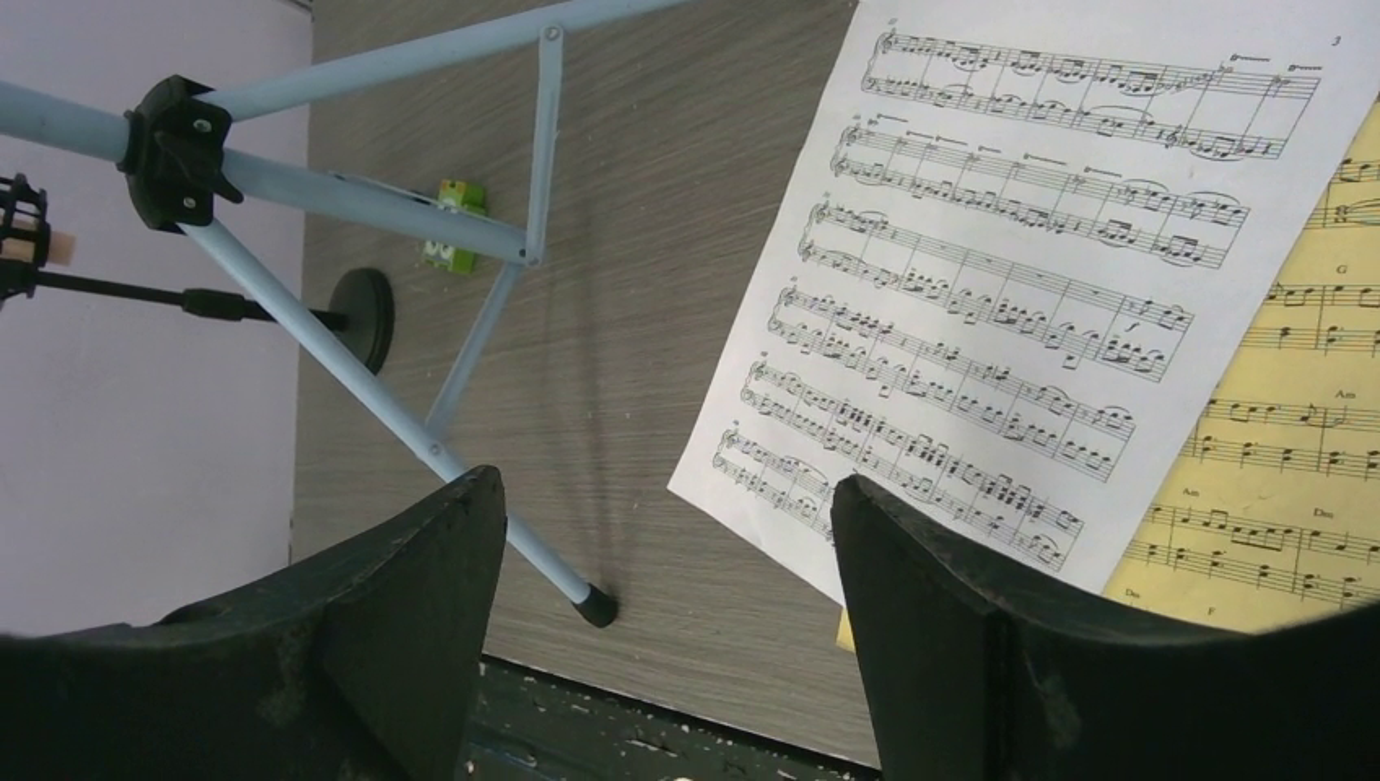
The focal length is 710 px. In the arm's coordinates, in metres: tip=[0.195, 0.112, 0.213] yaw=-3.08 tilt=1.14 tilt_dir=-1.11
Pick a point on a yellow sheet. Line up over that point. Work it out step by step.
Yellow sheet: pixel (1286, 490)
Spot straight below the gripper: (976, 480)
Gap right in the image ≈ 0.103 m
Gap up in the image ≈ -0.003 m
Image right, in the arm's axes = (cos(yaw), sin(yaw)) = (cos(-3.08), sin(-3.08)) = (-0.998, -0.062)
Image up, in the arm's axes = (-sin(yaw), cos(yaw)) = (0.062, -0.998)
Move = gap right × image right + gap up × image up = 0.103 × (-0.998, -0.062) + (-0.003) × (0.062, -0.998) = (-0.103, -0.003) m
New position = tip + move = (0.195, 0.112) + (-0.103, -0.003) = (0.092, 0.109) m
Distance to move = √((-0.103)² + (-0.003)²) = 0.103 m
Already lined up (within 0.02 m)? 0.103 ≥ 0.02, so no
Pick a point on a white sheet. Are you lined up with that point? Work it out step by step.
White sheet: pixel (1009, 277)
Spot straight below the gripper: (976, 480)
Gap right in the image ≈ 0.019 m
Gap up in the image ≈ 0.086 m
Image right, in the arm's axes = (cos(yaw), sin(yaw)) = (cos(-3.08), sin(-3.08)) = (-0.998, -0.062)
Image up, in the arm's axes = (-sin(yaw), cos(yaw)) = (0.062, -0.998)
Move = gap right × image right + gap up × image up = 0.019 × (-0.998, -0.062) + 0.086 × (0.062, -0.998) = (-0.014, -0.087) m
New position = tip + move = (0.195, 0.112) + (-0.014, -0.087) = (0.181, 0.025) m
Distance to move = √((-0.014)² + (-0.087)²) = 0.088 m
Lined up (within 0.02 m)? 0.088 ≥ 0.02, so no
